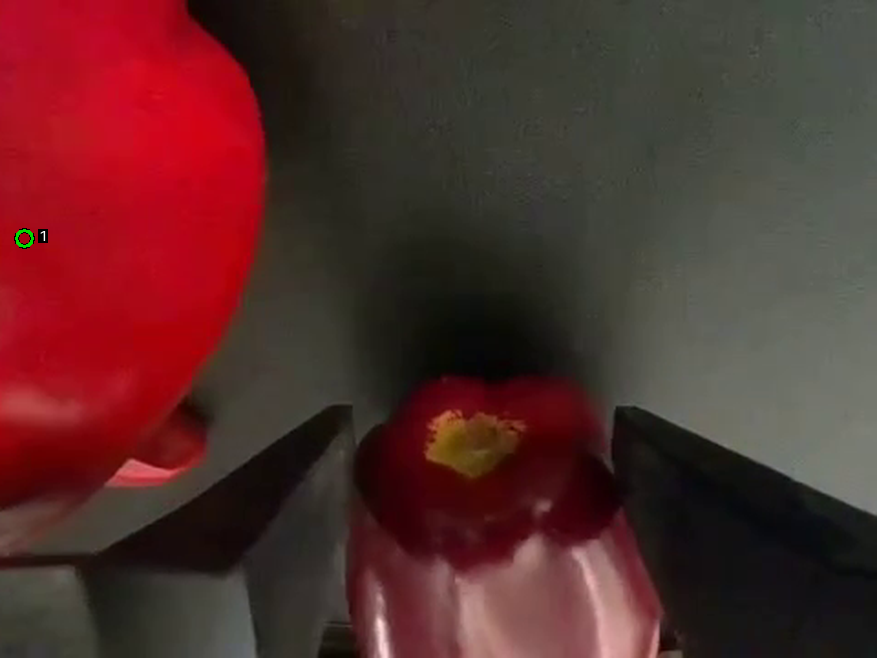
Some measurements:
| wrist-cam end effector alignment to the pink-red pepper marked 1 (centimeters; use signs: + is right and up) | (-4.5, 4.5) |
